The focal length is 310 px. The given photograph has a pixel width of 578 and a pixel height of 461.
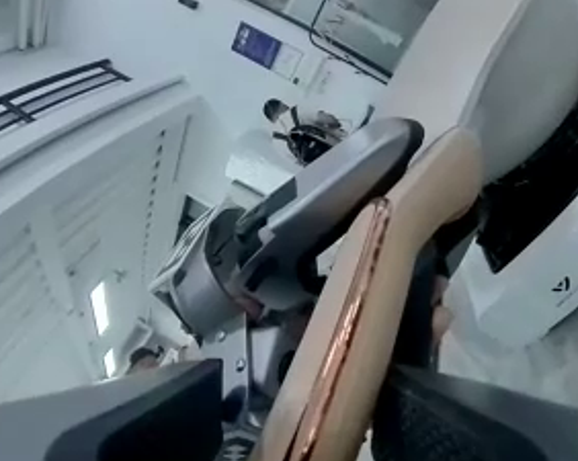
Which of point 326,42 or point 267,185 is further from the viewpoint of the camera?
point 267,185

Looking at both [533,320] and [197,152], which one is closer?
[533,320]

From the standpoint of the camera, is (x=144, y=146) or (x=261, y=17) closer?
(x=261, y=17)

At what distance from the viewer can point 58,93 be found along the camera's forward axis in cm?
224.3

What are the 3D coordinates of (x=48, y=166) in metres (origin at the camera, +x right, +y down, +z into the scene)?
(-1.455, -0.371, 1.591)

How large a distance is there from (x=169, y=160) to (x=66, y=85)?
1326 mm

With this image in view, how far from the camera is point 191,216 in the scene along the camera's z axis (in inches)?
171.00

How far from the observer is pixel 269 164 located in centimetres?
265.0

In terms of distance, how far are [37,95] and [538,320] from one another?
10.707 ft

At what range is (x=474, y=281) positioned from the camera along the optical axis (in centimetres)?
20.2

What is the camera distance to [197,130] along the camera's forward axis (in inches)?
120.65

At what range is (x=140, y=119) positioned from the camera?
2236 millimetres

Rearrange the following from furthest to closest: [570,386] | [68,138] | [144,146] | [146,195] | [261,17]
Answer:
[146,195]
[144,146]
[261,17]
[68,138]
[570,386]

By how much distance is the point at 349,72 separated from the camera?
2.31 metres

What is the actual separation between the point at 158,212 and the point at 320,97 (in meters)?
2.59

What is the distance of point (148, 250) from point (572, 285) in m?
4.72

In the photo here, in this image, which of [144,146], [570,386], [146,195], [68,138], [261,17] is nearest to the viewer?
[570,386]

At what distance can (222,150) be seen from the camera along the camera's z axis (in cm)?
313.2

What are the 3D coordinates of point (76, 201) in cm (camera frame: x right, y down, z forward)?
(-180.1, -23.1, 234.8)

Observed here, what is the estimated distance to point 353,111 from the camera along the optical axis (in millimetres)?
2481

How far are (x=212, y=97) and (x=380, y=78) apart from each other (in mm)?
1563

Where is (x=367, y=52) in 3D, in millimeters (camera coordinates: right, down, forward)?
(644, -1467, 2283)

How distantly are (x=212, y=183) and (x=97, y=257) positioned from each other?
1521 millimetres
